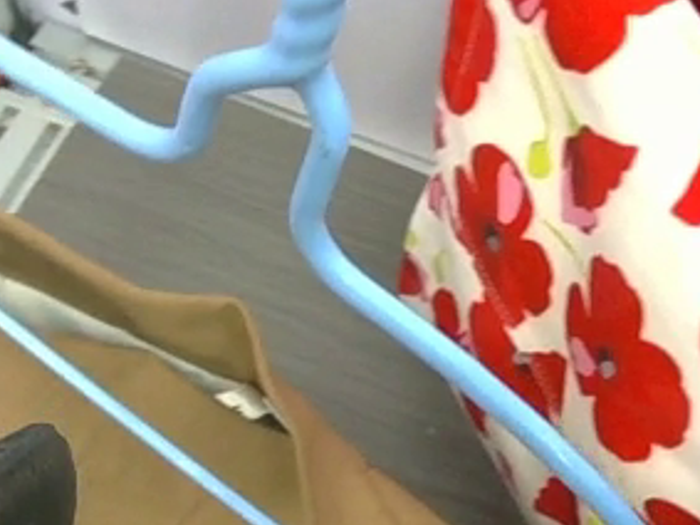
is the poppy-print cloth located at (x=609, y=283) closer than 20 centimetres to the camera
no

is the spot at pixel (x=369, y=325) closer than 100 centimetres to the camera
yes

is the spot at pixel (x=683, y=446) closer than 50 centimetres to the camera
yes

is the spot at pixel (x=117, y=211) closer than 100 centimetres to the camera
yes

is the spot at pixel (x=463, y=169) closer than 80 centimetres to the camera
yes

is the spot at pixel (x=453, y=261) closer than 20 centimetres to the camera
no

